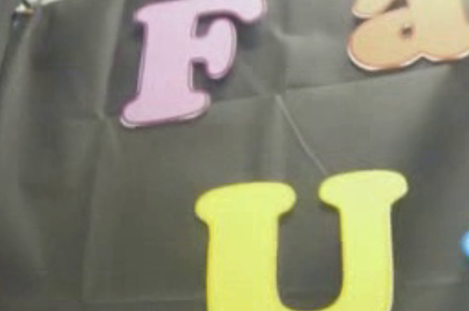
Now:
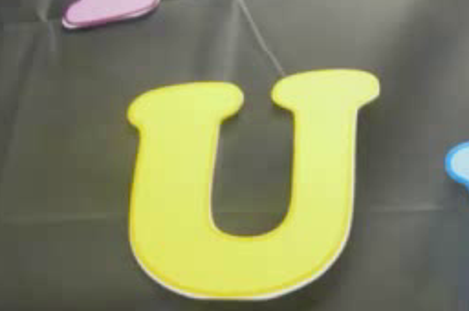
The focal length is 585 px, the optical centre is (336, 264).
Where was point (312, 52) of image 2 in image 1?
[347, 151]
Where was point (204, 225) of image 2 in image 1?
[272, 304]
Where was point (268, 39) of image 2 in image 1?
[309, 141]
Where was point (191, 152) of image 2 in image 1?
[255, 244]
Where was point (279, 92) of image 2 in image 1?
[325, 191]
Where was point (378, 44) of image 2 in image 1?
[400, 142]
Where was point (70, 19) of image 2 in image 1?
[128, 118]
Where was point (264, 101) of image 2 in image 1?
[313, 199]
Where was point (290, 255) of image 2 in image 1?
out of view
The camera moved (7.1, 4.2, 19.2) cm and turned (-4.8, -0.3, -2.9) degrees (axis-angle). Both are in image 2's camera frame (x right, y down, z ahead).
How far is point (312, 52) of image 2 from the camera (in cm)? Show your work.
Same point in image 1: (347, 151)
Lens distortion: too large to triangulate
Depth by eye: about 78.6 cm
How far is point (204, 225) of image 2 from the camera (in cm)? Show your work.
Same point in image 1: (272, 304)
Lens distortion: too large to triangulate
Depth by eye: about 75.2 cm
